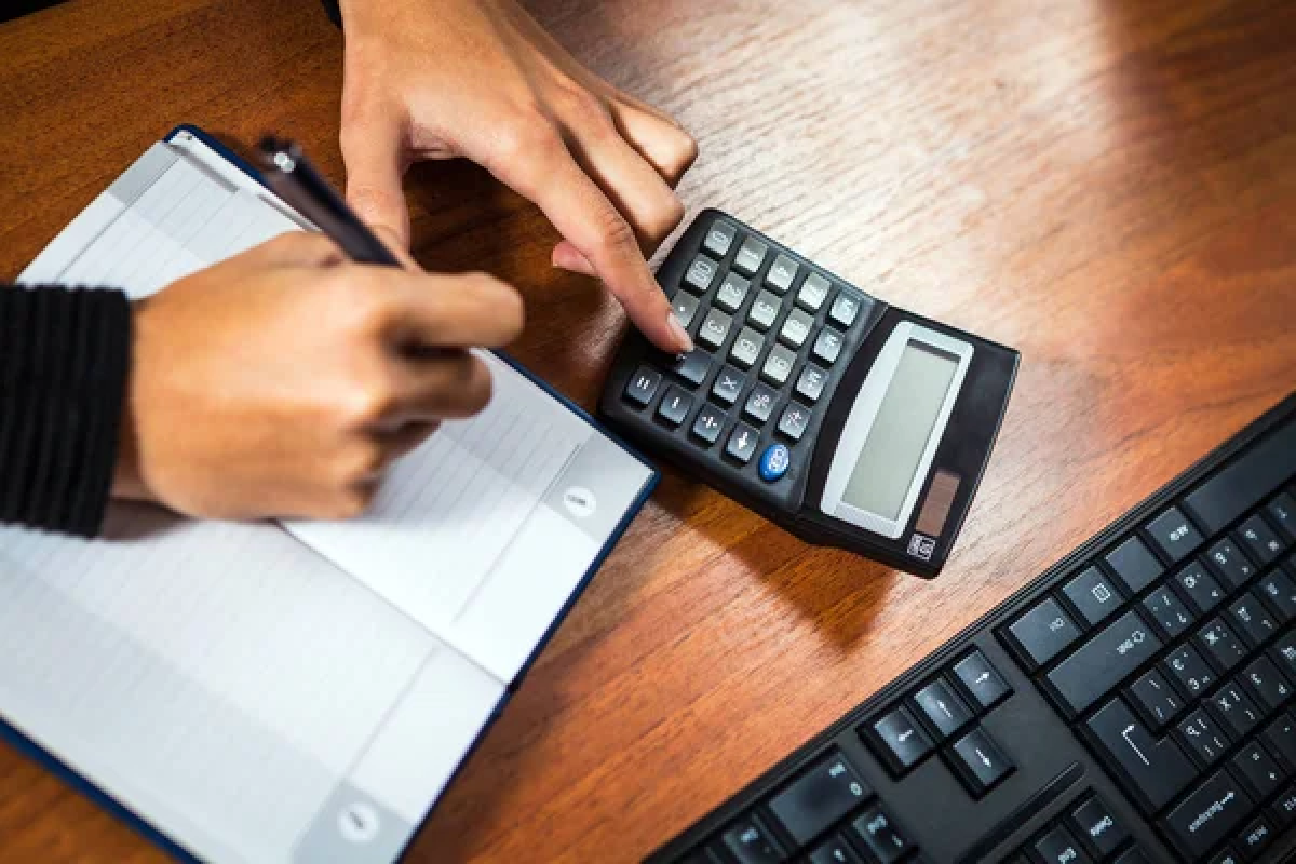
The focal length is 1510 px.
Q: How far is the calculator display screen at (x=901, y=430) from where the picture was taken? In cm, please. Answer in a sentence.
A: Its depth is about 57.3 centimeters.
Q: Please identify which of pixel (x=608, y=726) and the black pen at (x=320, y=201) is nearest the camera. Answer in a sentence.
A: I'd say the black pen at (x=320, y=201).
Q: Checking: how far is pixel (x=1240, y=662) from my camera right now? In cm, please. Answer in a sentence.
A: The depth is 57.2 centimeters.
Q: What's the distance between the calculator display screen at (x=901, y=430) and the calculator at (x=813, y=400)? In cm, please. Tell me briefly.
A: Best guess: 3.6 centimeters.
Q: What distance is the calculator at (x=813, y=400) from the camera at? In cm, please. Tell me briefly.
A: About 57.1 centimeters from the camera.
Q: How far back from the lens is pixel (x=1024, y=165)? In cm, please. Tell me briefly.
A: Close to 65.0 centimeters.
